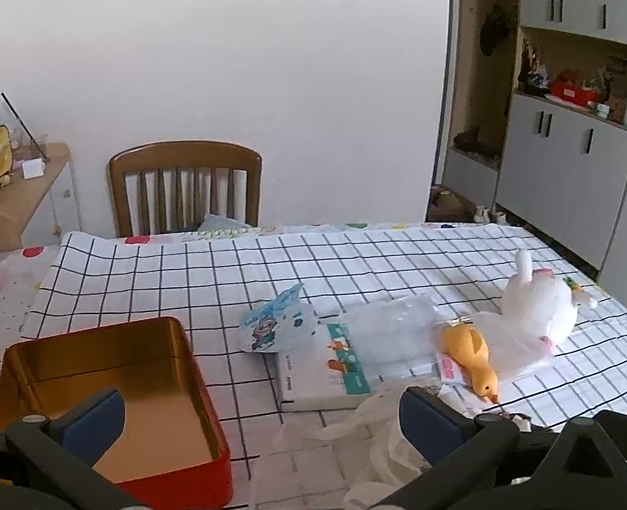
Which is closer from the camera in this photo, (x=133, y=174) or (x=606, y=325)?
(x=606, y=325)

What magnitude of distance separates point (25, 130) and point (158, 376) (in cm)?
96.9

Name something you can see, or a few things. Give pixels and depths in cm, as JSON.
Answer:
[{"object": "open red tin", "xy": [164, 422], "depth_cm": 35.0}, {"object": "small blue-printed pouch", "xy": [276, 323], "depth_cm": 45.4}]

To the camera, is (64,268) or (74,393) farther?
(64,268)

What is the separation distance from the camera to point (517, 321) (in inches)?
19.20

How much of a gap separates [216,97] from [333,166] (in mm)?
455

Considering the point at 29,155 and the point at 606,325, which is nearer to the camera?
the point at 606,325

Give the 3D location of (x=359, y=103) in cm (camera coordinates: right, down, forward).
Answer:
(16.2, -50.4, 136.4)

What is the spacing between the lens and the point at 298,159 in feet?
4.542

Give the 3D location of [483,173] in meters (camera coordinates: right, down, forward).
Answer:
(1.214, -0.586, 2.849)

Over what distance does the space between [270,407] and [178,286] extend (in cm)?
24.4

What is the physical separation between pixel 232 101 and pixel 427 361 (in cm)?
103.3

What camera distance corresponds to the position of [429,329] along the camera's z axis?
0.497 m

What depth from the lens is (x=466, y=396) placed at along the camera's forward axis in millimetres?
411

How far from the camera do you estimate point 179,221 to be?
49.88 inches

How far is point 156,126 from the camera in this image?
3.864ft

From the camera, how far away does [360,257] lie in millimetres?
667

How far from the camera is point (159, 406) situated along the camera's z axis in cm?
36.5
